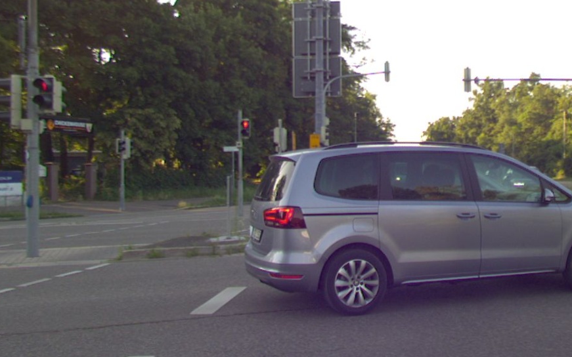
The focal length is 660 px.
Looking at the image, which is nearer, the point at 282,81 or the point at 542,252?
the point at 542,252

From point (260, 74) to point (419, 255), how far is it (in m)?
43.9

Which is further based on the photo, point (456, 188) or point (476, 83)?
point (476, 83)

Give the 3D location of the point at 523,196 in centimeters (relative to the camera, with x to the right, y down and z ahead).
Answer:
(265, 20, 701)

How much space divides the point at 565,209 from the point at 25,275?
7.58m

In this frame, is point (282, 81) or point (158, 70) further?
point (282, 81)

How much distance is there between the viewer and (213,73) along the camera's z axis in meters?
47.3

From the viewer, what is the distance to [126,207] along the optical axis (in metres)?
33.9

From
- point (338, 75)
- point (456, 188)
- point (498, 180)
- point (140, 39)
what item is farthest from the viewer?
point (140, 39)

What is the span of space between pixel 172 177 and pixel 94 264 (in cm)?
3068

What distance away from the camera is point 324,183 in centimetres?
654

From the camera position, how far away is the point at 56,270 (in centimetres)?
1066

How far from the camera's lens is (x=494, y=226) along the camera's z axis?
22.3ft

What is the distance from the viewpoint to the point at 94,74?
126 ft

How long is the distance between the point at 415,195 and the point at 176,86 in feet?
109

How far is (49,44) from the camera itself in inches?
1435

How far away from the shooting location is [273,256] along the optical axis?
6386mm

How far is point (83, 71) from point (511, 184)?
108 feet

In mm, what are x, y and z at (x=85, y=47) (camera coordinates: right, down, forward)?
(-11407, -7411, 40184)

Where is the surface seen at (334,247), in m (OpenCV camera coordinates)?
(0.49, 0.66, 6.45)

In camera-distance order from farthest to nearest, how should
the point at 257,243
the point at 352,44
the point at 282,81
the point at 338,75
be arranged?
the point at 352,44
the point at 282,81
the point at 338,75
the point at 257,243

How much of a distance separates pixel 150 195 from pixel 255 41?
56.4 feet

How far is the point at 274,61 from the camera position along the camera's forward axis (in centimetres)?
5584
